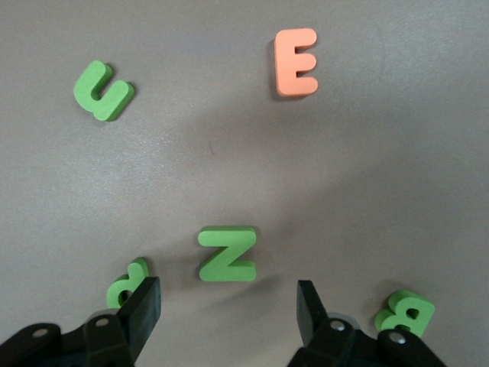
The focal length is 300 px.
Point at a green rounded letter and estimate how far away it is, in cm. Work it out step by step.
Position in the image: (127, 283)
Edge pixels: (107, 305), (146, 261)
Size in pixels = √((146 - 107)² + (305 - 261)²) = 59 px
True size ≈ 3.3 cm
Distance from the camera = focal length × true size / size in pixels = 300 × 3.3 / 59 = 16.8 cm
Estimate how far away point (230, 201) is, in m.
0.165
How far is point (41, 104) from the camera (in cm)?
15.6
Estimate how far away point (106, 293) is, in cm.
17.2
